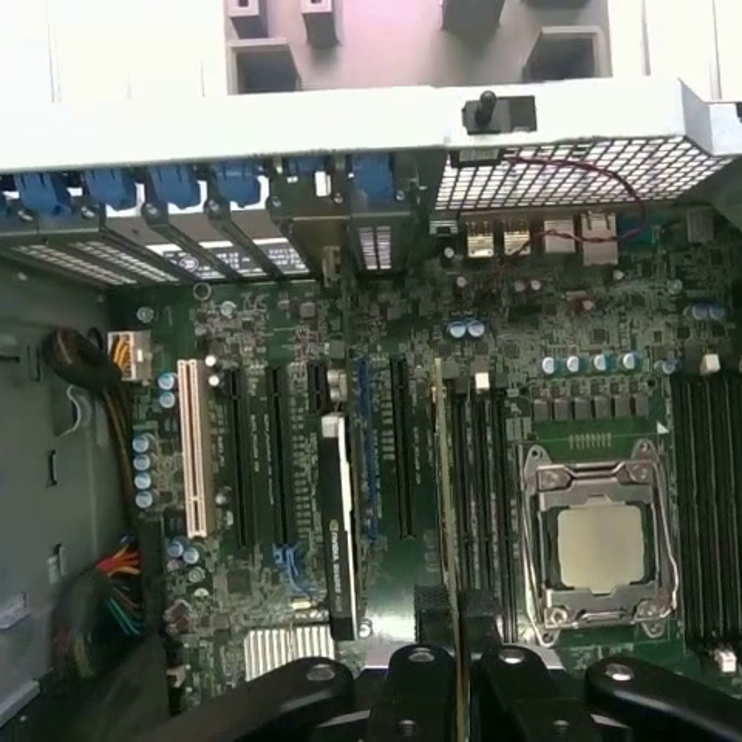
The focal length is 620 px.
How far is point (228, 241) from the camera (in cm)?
22.9
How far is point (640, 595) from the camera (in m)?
0.308
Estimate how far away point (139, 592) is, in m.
0.283
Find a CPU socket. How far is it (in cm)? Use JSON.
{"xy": [600, 568], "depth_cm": 30.6}
